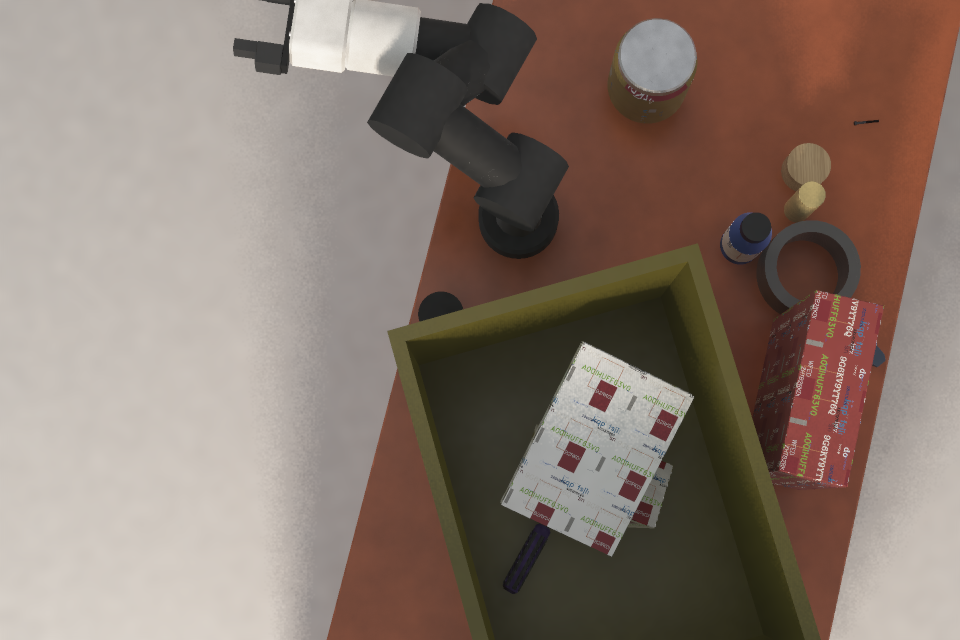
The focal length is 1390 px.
The estimated depth of the book at pixel (596, 449) from the camera is 135 centimeters.
The estimated depth of the bottle at pixel (746, 238) from the camera is 142 centimeters.
The estimated depth of the cylinder at pixel (804, 201) from the camera is 144 centimeters.
The estimated depth of point (546, 514) from the camera is 136 centimeters.
